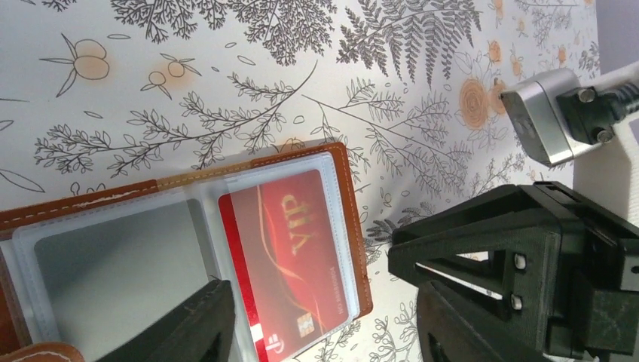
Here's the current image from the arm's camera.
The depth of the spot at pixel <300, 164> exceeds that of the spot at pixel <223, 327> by 3.5 in.
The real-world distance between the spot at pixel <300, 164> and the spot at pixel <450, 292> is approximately 3.9 in.
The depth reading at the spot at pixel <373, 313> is 8.1 in.
